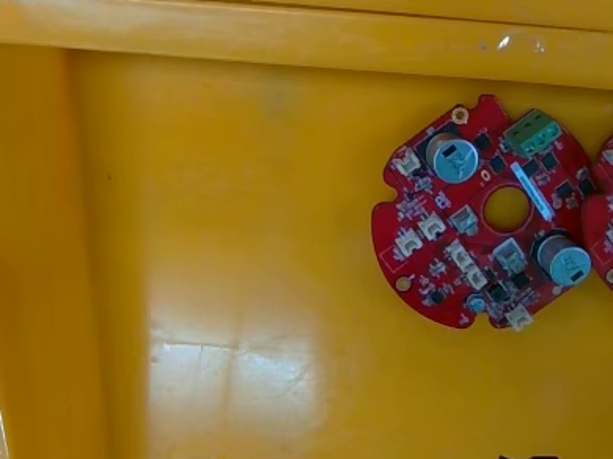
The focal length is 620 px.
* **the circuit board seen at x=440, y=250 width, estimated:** 8 cm
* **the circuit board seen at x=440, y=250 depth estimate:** 24 cm
